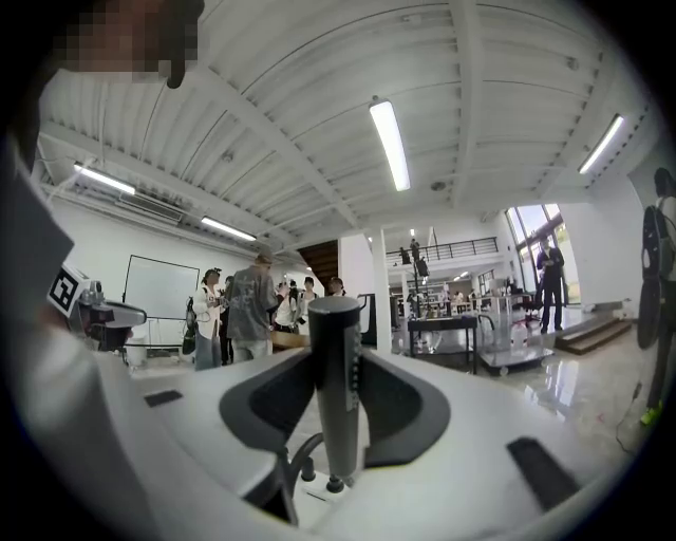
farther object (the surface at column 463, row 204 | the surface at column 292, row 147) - the surface at column 463, row 204
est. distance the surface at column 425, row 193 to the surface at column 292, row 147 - 229 centimetres
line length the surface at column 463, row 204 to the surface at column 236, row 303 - 381 centimetres
